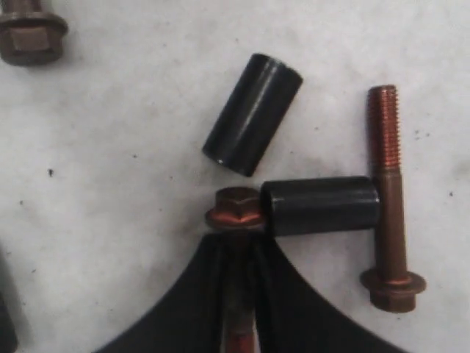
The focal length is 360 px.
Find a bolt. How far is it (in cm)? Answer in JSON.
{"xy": [393, 287], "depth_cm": 11.7}
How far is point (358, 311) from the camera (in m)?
0.13
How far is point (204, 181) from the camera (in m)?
0.12
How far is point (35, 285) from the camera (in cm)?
11.3
